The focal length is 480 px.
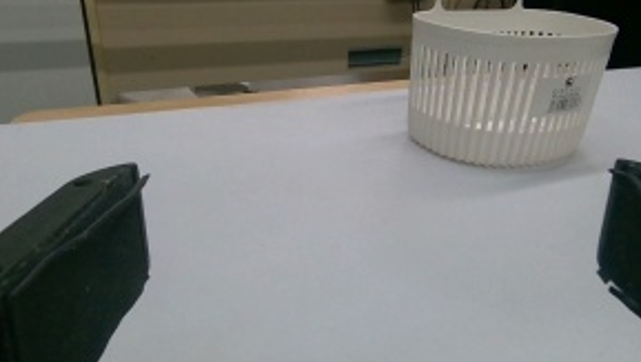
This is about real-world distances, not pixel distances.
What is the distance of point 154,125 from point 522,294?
324 millimetres

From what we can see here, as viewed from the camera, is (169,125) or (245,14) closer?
(169,125)

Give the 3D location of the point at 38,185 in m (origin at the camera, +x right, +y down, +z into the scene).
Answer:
(-0.188, 0.003, 0.321)

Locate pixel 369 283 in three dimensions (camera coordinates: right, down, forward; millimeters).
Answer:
(24, 51, 245)

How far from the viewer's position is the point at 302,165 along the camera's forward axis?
1.185 ft

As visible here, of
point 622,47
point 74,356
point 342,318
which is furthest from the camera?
point 622,47

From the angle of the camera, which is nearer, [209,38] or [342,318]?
[342,318]

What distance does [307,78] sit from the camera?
1.616m

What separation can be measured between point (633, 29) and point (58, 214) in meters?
1.256

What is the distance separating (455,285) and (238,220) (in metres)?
0.129

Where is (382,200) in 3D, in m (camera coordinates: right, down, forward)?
(0.041, 0.013, 0.318)

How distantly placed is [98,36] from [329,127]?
3.718 feet

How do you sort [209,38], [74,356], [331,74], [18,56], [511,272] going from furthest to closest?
[331,74]
[209,38]
[18,56]
[511,272]
[74,356]

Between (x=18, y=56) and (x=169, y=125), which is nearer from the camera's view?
(x=169, y=125)

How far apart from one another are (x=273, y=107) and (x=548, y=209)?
0.875 feet

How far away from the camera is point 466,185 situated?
34.1 cm

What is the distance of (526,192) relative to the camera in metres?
0.334

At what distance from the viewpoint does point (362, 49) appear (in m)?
1.654

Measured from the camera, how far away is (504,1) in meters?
1.506

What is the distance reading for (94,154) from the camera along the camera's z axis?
1.204 feet

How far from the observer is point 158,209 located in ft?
0.985

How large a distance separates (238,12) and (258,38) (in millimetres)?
105

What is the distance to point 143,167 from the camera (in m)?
0.350
